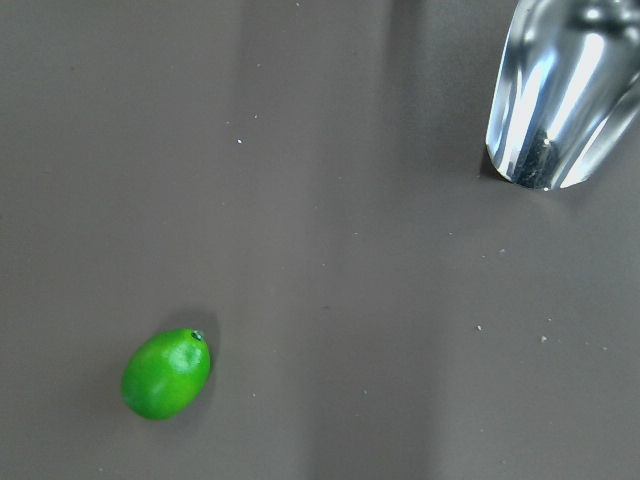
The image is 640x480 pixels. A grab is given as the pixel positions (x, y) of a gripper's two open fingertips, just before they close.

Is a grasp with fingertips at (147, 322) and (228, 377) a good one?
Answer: Yes

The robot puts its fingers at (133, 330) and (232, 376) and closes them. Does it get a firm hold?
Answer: Yes

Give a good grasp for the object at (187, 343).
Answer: [[161, 318], [191, 424]]

